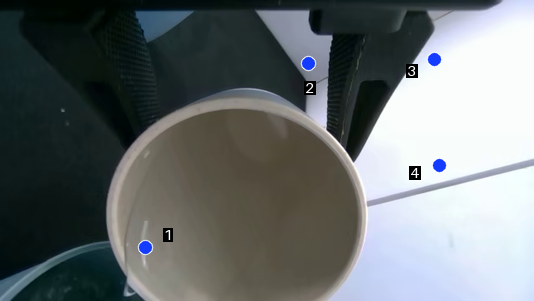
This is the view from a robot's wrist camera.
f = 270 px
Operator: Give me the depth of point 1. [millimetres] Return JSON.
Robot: {"estimate_mm": 94}
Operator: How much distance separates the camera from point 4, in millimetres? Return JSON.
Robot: {"estimate_mm": 347}
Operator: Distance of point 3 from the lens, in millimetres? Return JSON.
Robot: {"estimate_mm": 497}
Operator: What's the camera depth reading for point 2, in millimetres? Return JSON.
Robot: {"estimate_mm": 660}
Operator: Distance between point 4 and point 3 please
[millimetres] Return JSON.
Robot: {"estimate_mm": 256}
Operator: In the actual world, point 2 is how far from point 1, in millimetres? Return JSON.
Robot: {"estimate_mm": 632}
